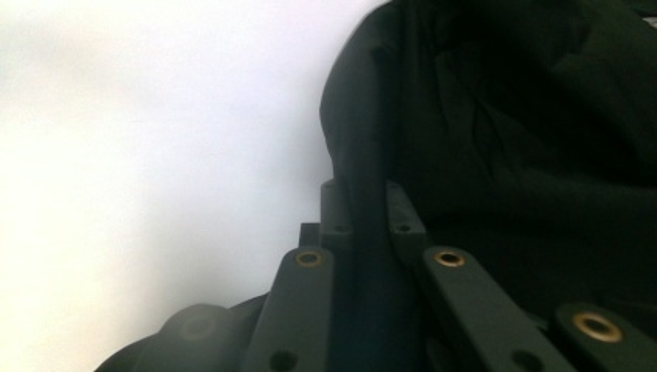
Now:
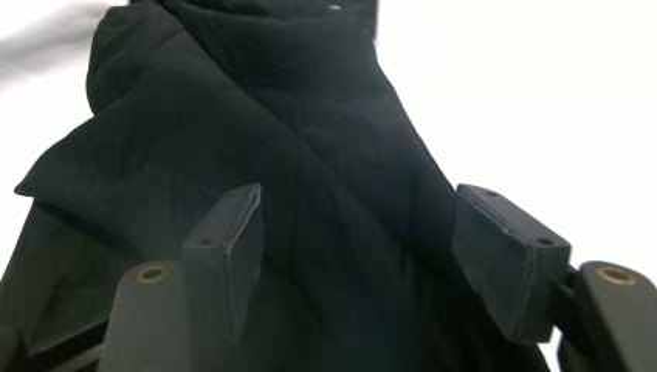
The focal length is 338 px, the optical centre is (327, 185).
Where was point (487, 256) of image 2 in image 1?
on the gripper
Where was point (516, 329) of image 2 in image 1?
on the gripper
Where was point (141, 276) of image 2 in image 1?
on the gripper
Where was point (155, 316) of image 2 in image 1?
on the gripper
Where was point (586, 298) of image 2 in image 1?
on the gripper
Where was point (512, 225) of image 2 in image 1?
on the gripper
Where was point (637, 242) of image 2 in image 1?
out of view
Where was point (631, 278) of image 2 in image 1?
on the gripper
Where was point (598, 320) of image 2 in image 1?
on the gripper
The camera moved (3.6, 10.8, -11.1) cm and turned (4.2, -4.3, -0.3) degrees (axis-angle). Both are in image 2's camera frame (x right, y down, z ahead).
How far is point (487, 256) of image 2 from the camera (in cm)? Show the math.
In image 1: it moves with the camera, so can't triangulate
Estimated depth ≈ 8.6 cm
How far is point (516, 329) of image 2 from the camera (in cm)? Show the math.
In image 1: it moves with the camera, so can't triangulate
Estimated depth ≈ 7.4 cm
